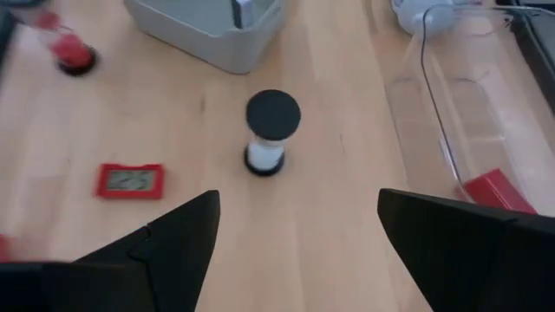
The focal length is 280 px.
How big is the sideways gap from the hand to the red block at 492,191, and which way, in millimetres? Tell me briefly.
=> Estimate: 208 mm right.
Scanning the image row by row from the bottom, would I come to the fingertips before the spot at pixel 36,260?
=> No.
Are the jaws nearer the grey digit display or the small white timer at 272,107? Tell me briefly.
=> closer: the small white timer
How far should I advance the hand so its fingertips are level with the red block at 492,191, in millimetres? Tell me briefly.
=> 157 mm.
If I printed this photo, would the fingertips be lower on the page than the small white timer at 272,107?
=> Yes.
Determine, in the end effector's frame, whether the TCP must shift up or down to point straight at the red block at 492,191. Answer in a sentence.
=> It's down.
